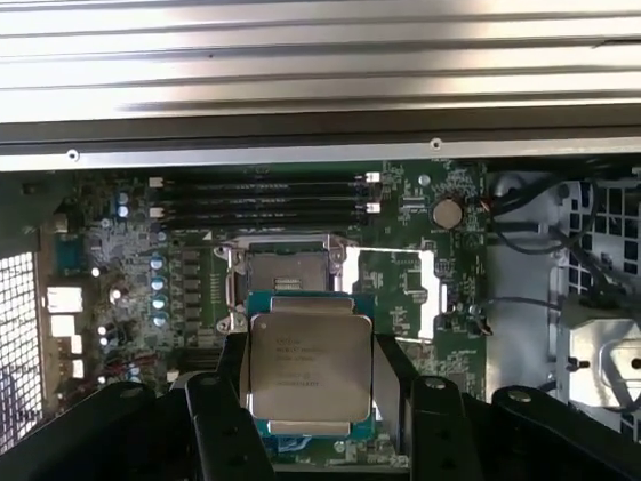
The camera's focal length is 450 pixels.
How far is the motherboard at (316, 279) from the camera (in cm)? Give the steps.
True size ~ 28.3 cm
Edge pixels: (86, 279), (483, 279)
Size in pixels = 483 - 86 = 397 px
Depth = focal length * true size / size in pixels = 450 * 28.3 / 397 = 32.1 cm
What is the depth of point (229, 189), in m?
0.320
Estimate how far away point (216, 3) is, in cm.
33.6
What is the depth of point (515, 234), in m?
0.337
